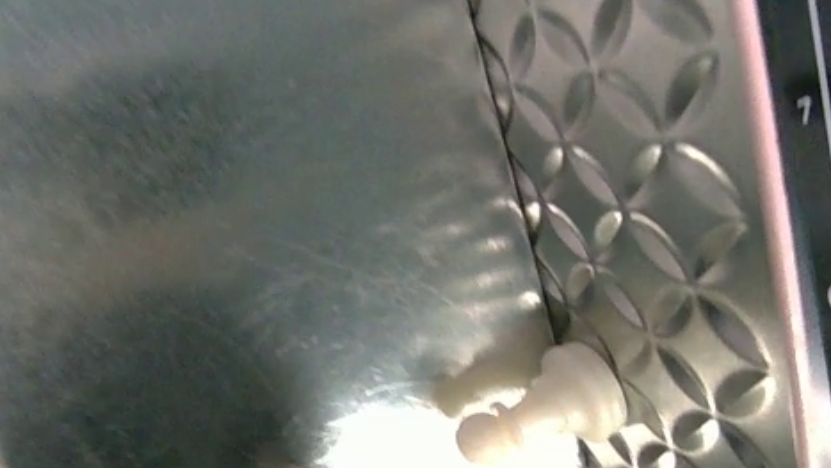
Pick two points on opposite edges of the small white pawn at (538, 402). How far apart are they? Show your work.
Real span ≈ 2.3 cm
Endpoints: (467, 417), (620, 385)
Apparent span = √((620 − 467)² + (417 − 385)²) = 156 px
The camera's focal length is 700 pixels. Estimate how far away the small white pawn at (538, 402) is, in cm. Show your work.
Distance from the camera = focal length × real span ÷ apparent span = 700 × 2.3 ÷ 156 = 10.3 cm
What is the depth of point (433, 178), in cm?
10.7
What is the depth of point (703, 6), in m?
0.06
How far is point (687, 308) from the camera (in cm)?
8.2
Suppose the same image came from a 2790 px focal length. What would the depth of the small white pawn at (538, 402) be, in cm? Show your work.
Distance from the camera = focal length × real span ÷ apparent span = 2790 × 2.3 ÷ 156 = 41.1 cm
